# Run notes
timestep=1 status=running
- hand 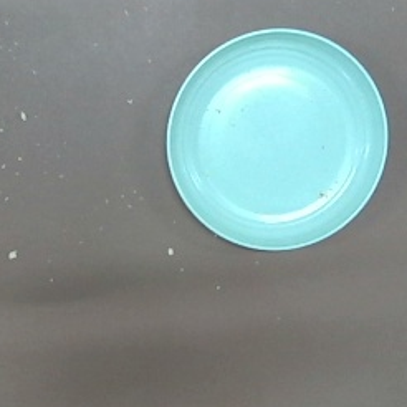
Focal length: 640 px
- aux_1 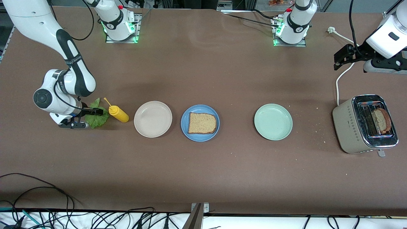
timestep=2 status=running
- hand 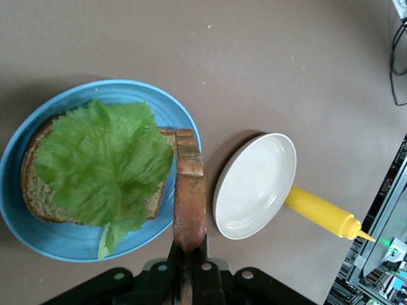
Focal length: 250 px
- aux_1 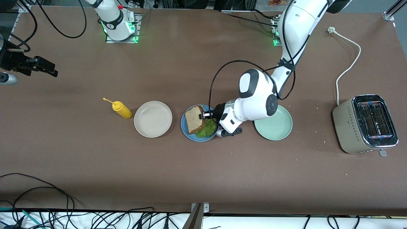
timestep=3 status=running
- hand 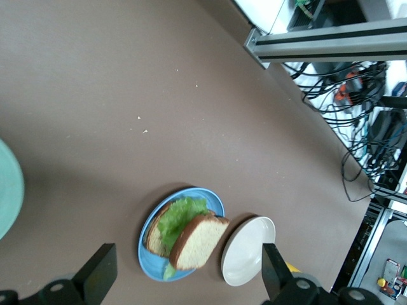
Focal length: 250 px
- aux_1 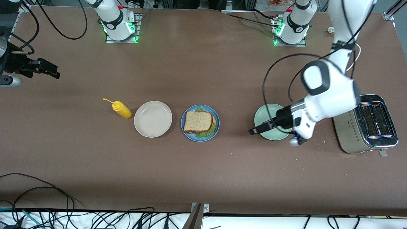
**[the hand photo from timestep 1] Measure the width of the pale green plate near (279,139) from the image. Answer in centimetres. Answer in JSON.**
{"value_cm": 19.9}

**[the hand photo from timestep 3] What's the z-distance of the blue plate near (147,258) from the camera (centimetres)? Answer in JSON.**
{"value_cm": 46.4}

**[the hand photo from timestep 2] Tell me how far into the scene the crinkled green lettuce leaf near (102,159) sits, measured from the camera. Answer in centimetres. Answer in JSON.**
{"value_cm": 22.3}

